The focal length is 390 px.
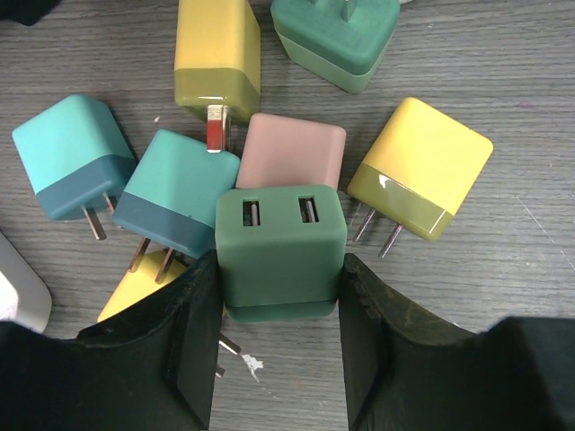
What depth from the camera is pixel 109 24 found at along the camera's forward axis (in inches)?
7.41

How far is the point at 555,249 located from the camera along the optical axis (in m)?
0.167

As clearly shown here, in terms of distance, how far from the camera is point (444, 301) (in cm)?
17.5

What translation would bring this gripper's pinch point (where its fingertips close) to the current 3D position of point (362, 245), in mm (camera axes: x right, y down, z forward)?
(38, -5, 29)

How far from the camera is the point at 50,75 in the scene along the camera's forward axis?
0.635 feet

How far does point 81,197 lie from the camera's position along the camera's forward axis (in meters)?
0.165

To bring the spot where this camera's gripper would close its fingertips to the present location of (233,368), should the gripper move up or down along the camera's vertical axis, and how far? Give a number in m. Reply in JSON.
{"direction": "down", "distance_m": 0.056}

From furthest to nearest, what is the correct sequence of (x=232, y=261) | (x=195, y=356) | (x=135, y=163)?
(x=135, y=163), (x=232, y=261), (x=195, y=356)

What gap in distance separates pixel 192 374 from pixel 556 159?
0.168 m

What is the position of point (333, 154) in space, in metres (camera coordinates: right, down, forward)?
(0.018, -0.024, 0.152)

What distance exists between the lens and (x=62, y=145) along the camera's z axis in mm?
166

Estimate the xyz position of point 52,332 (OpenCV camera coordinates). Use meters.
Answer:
(-0.123, 0.062, 0.201)

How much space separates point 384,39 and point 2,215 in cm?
20.4

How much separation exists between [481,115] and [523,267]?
0.069 m

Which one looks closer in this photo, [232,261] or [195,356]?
[195,356]

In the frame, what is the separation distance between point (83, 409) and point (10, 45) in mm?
216

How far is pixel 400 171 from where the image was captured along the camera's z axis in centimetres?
14.8

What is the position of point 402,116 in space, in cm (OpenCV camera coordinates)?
(4.4, -3.8, 14.9)

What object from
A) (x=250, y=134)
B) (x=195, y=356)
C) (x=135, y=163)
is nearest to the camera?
(x=195, y=356)

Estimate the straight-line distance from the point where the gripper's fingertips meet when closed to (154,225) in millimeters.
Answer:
52

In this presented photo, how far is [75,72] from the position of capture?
0.629 feet

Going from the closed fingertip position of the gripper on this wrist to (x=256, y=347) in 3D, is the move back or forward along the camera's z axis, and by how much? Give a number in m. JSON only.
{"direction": "forward", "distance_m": 0.038}

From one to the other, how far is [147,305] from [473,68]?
161mm

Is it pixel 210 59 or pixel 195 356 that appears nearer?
pixel 195 356

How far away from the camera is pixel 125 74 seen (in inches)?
7.42

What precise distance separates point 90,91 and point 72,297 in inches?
4.15

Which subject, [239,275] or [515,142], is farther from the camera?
[515,142]
